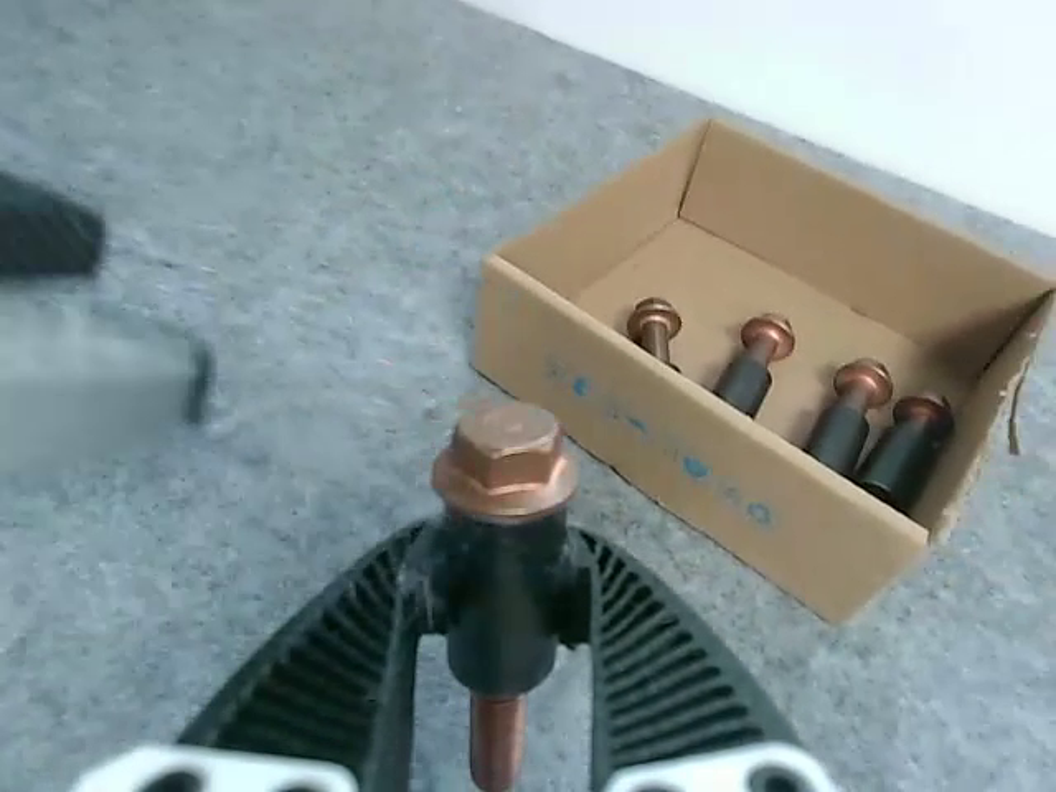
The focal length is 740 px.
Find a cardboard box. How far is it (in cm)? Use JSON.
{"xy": [723, 226], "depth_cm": 34.1}
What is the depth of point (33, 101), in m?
0.362
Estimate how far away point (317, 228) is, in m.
0.322
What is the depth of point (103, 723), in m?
0.182
